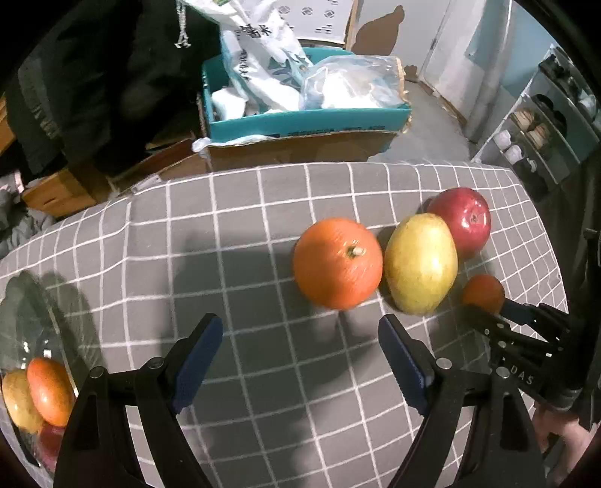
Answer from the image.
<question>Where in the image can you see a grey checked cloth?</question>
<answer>(x=262, y=233)</answer>
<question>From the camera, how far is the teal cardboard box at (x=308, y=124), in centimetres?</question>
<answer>30.1 cm, roughly.</answer>
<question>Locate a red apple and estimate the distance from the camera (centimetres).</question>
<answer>(x=461, y=219), 16.2 cm</answer>
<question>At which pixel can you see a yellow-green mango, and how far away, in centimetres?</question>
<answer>(x=420, y=263), 14.1 cm</answer>
